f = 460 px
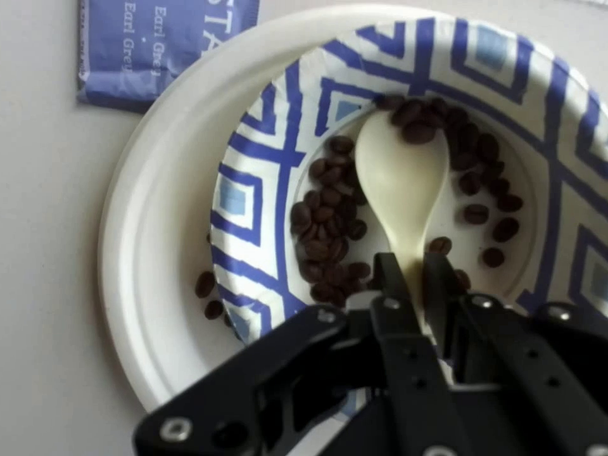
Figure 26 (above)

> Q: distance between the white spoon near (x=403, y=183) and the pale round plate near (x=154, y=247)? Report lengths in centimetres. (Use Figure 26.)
roughly 11.2 cm
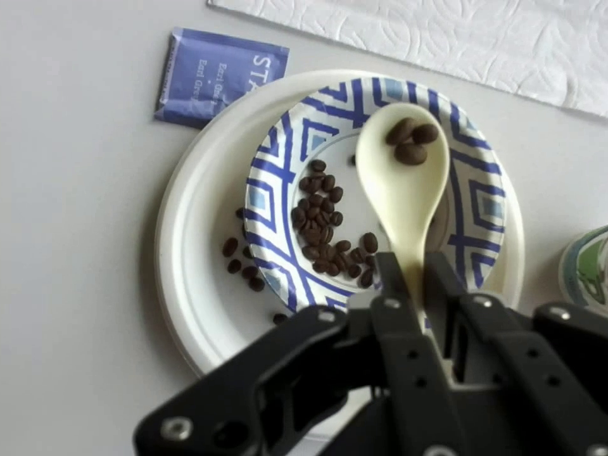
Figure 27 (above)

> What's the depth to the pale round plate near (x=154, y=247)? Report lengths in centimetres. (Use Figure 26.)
Maybe 20.8 cm.
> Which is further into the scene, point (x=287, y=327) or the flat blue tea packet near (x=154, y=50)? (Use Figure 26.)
It's the flat blue tea packet near (x=154, y=50).
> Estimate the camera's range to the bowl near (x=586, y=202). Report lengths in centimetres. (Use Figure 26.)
About 15.2 cm from the camera.
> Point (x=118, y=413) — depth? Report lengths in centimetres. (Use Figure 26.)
The camera is 24.5 cm from point (x=118, y=413).
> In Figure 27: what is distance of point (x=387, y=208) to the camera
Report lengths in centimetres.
The camera is 16.7 cm from point (x=387, y=208).
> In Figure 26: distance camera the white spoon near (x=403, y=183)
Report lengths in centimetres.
Roughly 17.3 cm from the viewpoint.
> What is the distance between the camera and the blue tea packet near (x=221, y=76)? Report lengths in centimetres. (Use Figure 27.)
30.1 cm, roughly.
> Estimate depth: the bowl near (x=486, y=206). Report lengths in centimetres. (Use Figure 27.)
It's roughly 25.5 cm from the lens.
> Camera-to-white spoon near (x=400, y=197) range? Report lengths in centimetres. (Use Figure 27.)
Estimated at 16.8 cm.
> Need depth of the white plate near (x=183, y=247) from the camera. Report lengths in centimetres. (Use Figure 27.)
Approximately 29.2 cm.
